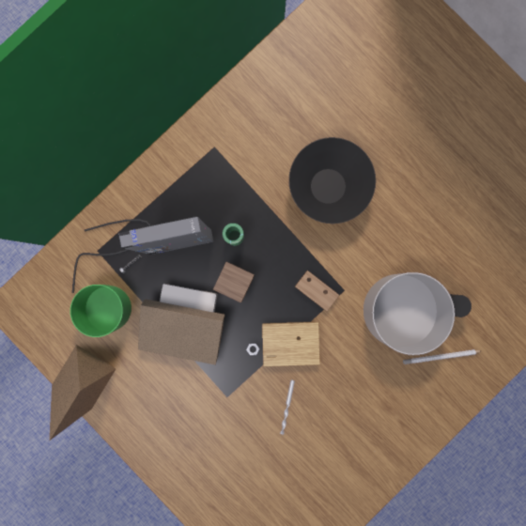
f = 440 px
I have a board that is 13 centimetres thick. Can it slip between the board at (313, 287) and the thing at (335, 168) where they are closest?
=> no
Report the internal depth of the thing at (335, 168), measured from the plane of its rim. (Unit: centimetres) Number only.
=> 5
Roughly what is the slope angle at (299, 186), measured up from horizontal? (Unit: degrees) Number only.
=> 48
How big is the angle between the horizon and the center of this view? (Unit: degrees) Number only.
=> 88
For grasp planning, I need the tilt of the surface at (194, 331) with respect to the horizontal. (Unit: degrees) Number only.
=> 27
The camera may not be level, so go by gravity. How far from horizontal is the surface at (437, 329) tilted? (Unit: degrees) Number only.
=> 88
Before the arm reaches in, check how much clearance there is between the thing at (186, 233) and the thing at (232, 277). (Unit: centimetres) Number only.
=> 5
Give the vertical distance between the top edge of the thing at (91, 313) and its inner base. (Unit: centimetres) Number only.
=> 6
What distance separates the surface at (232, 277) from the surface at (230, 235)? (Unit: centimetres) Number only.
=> 9
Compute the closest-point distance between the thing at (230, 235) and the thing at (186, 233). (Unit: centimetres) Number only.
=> 2
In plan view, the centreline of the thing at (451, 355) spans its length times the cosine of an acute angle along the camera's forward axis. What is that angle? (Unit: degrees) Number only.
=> 82
